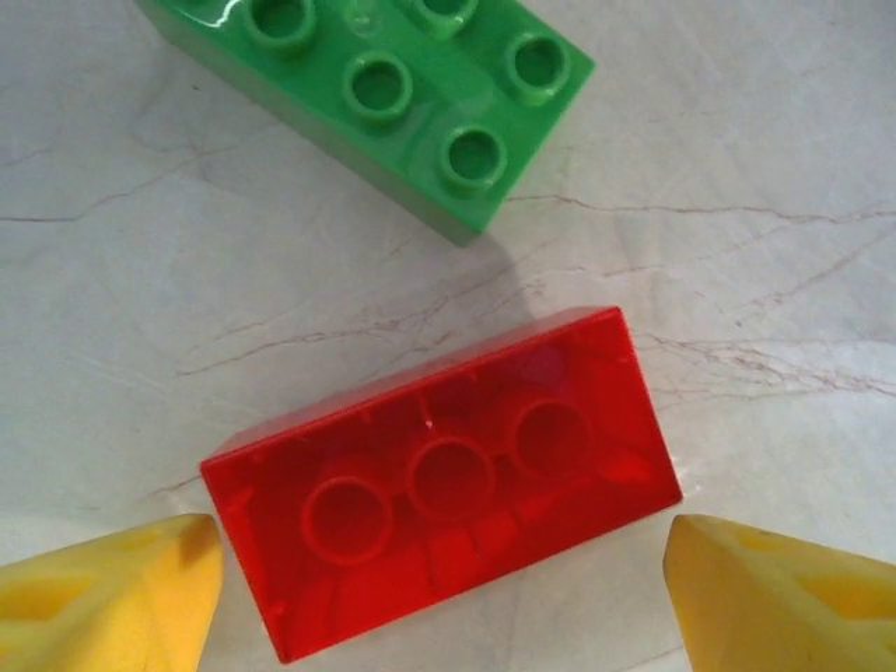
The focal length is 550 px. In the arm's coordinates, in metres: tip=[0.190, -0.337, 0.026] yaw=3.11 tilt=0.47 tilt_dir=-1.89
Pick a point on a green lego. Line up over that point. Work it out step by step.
Green lego: at (406, 97)
Where the gripper would land: (444, 545)
Gap right in the picture: about -0.007 m
Gap up in the picture: about 0.068 m
Picture right, in the arm's axes = (cos(yaw), sin(yaw)) = (cos(3.11), sin(3.11)) = (-1.000, 0.032)
Picture up, in the arm's axes = (-sin(yaw), cos(yaw)) = (-0.032, -1.000)
Move = gap right * picture right + gap up * picture up = -0.007 * (-1.000, 0.032) + 0.068 * (-0.032, -1.000) = (0.005, -0.068) m
Target = tip + move = (0.190, -0.337) + (0.005, -0.068) = (0.195, -0.405) m
Distance to move = sqrt(0.005^2 + (-0.068)^2) = 0.068 m
Lined up to begin with (within 0.02 m)? 0.068 >= 0.02, so no
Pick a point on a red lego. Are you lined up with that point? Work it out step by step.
Red lego: at (441, 483)
Where the gripper would land: (444, 545)
Gap right in the picture: about -0.001 m
Gap up in the picture: about 0.014 m
Picture right, in the arm's axes = (cos(yaw), sin(yaw)) = (cos(3.11), sin(3.11)) = (-1.000, 0.032)
Picture up, in the arm's axes = (-sin(yaw), cos(yaw)) = (-0.032, -1.000)
Move = gap right * picture right + gap up * picture up = -0.001 * (-1.000, 0.032) + 0.014 * (-0.032, -1.000) = (0.001, -0.014) m
Target = tip + move = (0.190, -0.337) + (0.001, -0.014) = (0.191, -0.351) m
Distance to move = sqrt(0.001^2 + (-0.014)^2) = 0.014 m
Lined up (within 0.02 m)? 0.014 < 0.02, so yes
